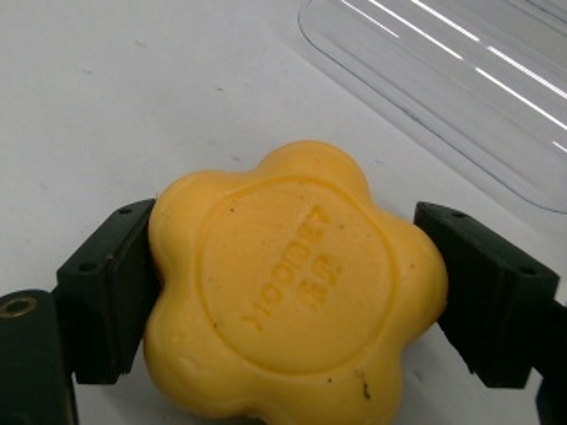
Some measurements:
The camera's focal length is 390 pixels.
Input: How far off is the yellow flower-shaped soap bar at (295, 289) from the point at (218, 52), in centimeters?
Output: Best guess: 11.1 cm.
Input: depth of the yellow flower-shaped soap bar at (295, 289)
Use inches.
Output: It's roughly 2.5 in from the lens.
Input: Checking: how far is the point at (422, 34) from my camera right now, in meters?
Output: 0.161 m or so.
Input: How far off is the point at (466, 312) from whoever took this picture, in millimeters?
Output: Close to 78 mm.
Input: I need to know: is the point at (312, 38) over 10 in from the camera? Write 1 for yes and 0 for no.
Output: 0
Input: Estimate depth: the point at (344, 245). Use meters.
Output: Estimated at 0.067 m.
